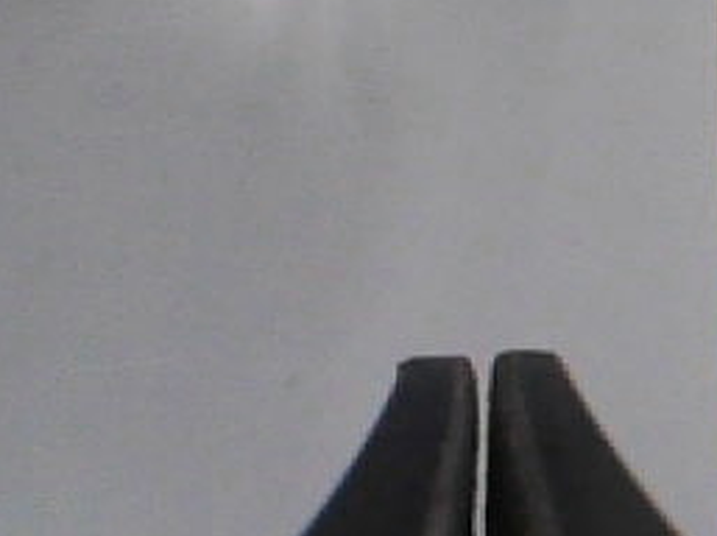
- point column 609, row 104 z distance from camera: 70 inches
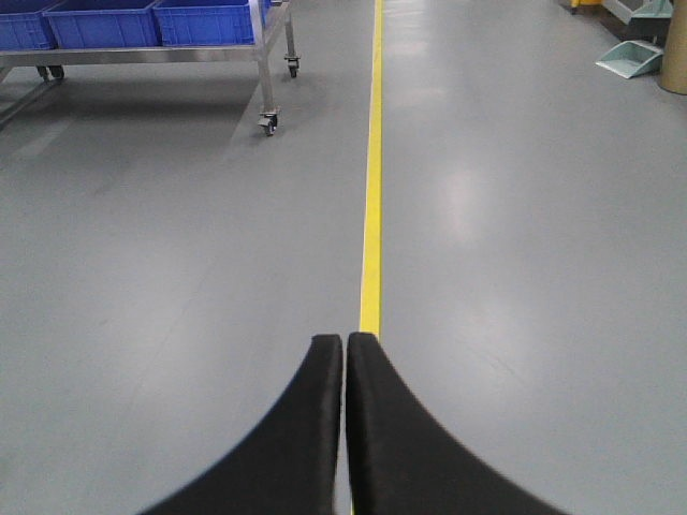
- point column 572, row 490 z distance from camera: 44 inches
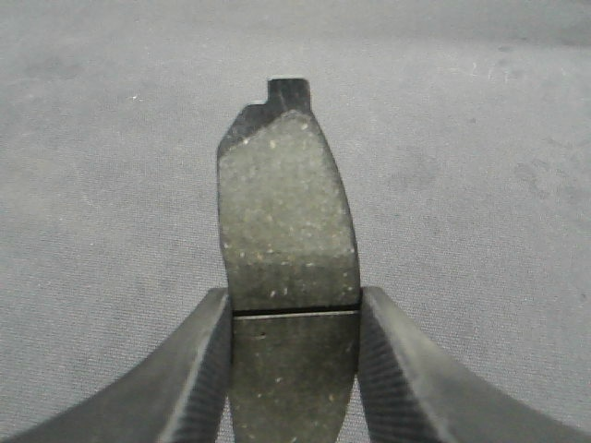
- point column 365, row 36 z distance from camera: 24 inches
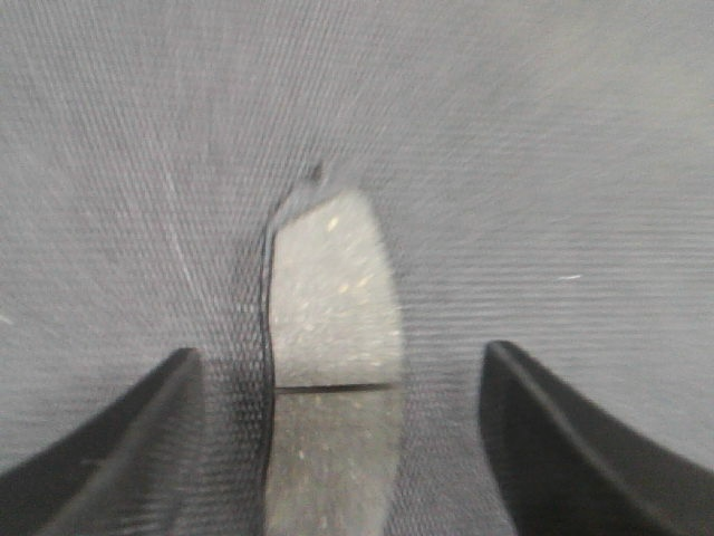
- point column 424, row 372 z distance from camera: 7 inches
